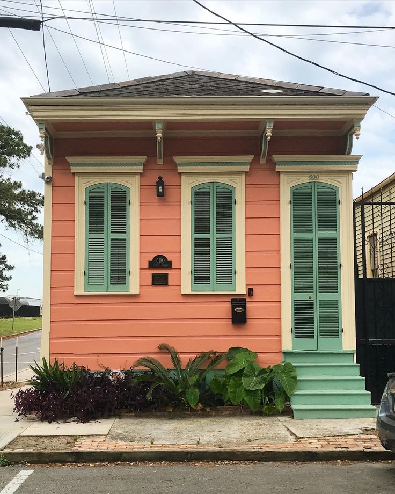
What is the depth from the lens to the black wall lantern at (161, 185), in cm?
827.3
